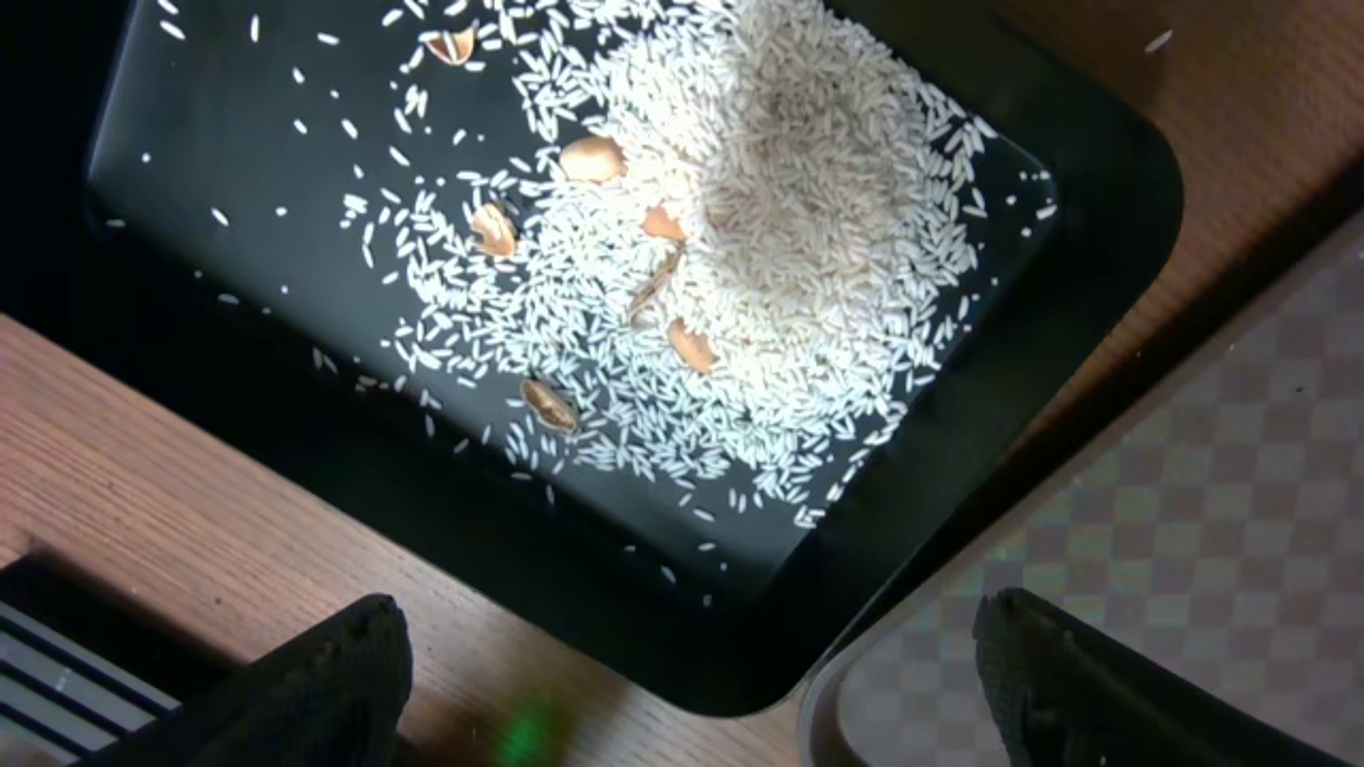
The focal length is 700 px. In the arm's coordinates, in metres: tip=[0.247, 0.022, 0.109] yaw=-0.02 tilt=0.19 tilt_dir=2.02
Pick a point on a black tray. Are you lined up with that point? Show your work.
Black tray: at (120, 305)
Going straight down, the gripper lands at: (717, 386)
Offset right in the picture ≈ -0.173 m
Offset up in the picture ≈ 0.023 m
Picture right, in the arm's axes = (cos(yaw), sin(yaw)) = (cos(-0.02), sin(-0.02)) = (1.000, -0.020)
Picture up, in the arm's axes = (-sin(yaw), cos(yaw)) = (0.020, 1.000)
Move = offset right · picture right + offset up · picture up = -0.173 · (1.000, -0.020) + 0.023 · (0.020, 1.000) = (-0.173, 0.026) m
New position = tip + move = (0.247, 0.022) + (-0.173, 0.026) = (0.074, 0.048) m
Distance to move = √((-0.173)² + 0.026²) = 0.175 m
Lined up (within 0.02 m)? 0.175 ≥ 0.02, so no
